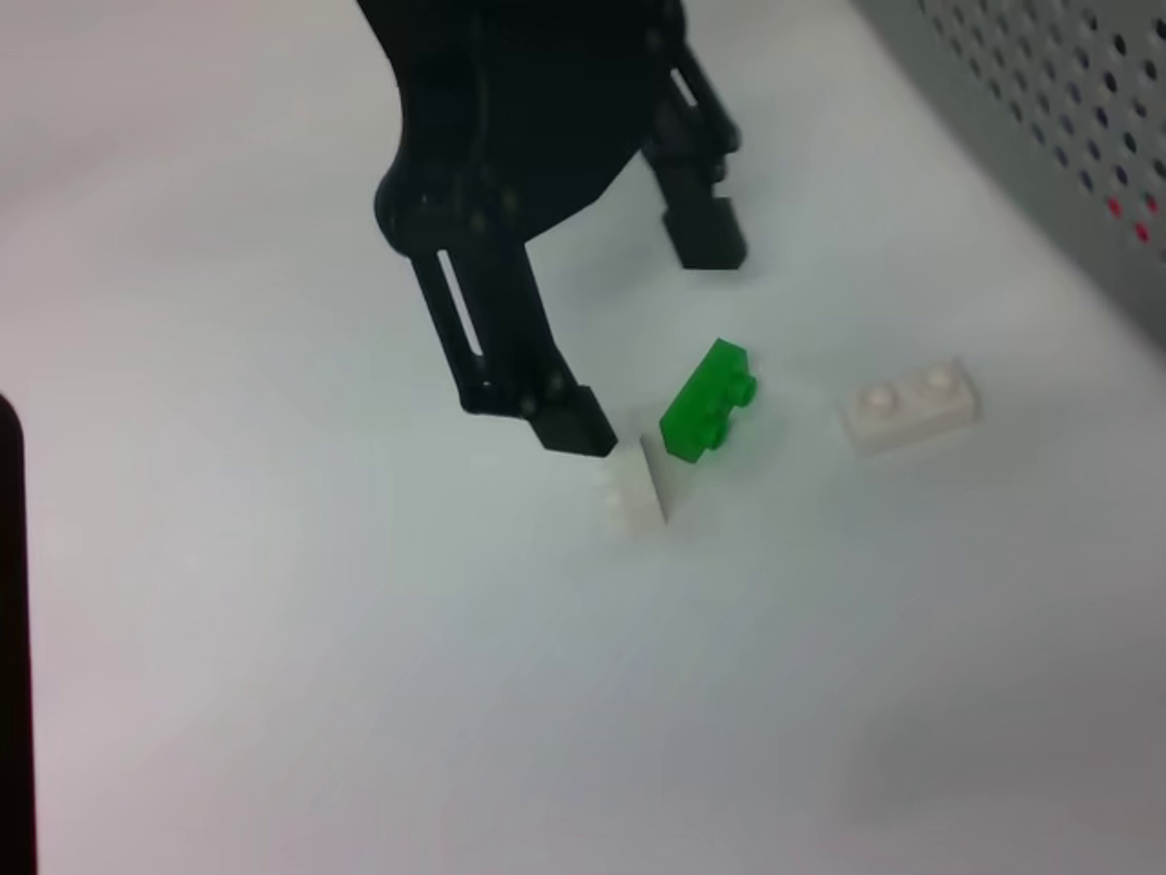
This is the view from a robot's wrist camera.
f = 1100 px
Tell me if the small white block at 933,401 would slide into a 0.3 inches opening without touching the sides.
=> no
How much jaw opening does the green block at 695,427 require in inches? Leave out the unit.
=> 0.5
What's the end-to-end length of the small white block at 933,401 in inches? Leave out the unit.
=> 1.4
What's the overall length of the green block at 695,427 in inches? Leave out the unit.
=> 1.4
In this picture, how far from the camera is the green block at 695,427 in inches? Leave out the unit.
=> 11.6
